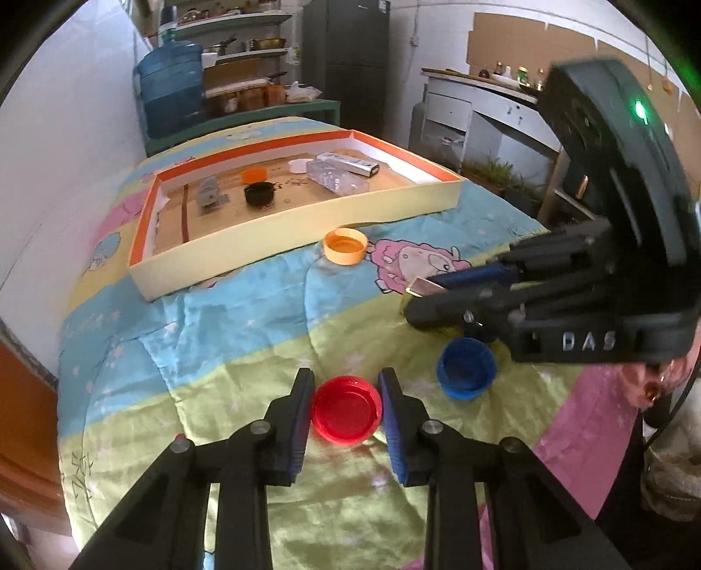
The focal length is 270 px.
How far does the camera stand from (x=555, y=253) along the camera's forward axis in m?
0.114

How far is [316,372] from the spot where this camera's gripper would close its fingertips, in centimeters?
1.5

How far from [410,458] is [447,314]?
2.93 inches

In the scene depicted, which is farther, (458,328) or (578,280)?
(458,328)

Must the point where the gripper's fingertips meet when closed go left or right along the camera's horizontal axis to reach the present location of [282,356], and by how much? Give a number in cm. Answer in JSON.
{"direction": "left", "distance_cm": 3.3}

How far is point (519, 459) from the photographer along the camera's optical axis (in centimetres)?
5.7

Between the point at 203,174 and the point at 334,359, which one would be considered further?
the point at 203,174

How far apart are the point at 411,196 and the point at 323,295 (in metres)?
0.122

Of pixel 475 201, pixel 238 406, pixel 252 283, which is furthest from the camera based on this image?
pixel 475 201

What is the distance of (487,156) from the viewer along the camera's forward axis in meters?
1.208

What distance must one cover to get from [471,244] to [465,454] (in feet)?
0.619

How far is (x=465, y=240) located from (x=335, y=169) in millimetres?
148

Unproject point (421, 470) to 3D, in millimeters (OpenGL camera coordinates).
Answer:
(22, -48, -66)

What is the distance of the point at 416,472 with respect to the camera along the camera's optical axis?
6.6cm

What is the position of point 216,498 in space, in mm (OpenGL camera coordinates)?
(-56, -83, -84)

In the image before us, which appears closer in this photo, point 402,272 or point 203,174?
point 402,272

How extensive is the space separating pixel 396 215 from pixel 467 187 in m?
0.163

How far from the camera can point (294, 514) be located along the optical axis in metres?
0.084

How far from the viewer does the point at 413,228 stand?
0.220 meters

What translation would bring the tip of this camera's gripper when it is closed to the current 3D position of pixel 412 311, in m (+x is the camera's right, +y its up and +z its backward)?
(0.035, 0.032, -0.011)

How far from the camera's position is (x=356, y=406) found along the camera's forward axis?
0.111 m

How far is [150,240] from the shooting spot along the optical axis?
18.8 cm

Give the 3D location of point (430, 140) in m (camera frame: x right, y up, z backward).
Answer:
(0.497, 0.996, -1.347)

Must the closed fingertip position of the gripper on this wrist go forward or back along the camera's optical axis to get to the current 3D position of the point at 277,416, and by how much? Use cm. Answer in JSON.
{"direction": "back", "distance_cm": 4.5}

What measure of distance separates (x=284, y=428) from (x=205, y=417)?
0.059 meters

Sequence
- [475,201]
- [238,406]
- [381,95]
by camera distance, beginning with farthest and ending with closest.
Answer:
1. [381,95]
2. [475,201]
3. [238,406]

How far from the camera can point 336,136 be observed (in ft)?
1.162
